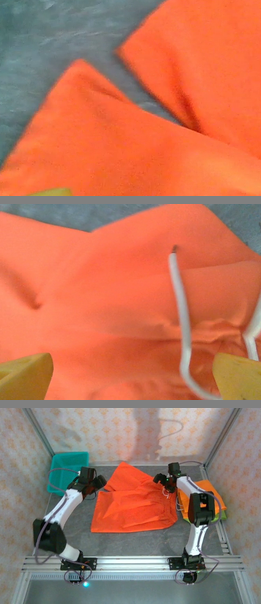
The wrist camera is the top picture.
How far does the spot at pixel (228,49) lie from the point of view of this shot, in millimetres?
306 mm

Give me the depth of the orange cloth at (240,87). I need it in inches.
12.0 in

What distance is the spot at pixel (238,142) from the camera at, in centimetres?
29.9 cm

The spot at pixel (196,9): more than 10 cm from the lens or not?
Yes

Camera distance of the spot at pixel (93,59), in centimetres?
27.5 cm

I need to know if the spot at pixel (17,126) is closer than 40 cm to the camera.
Yes

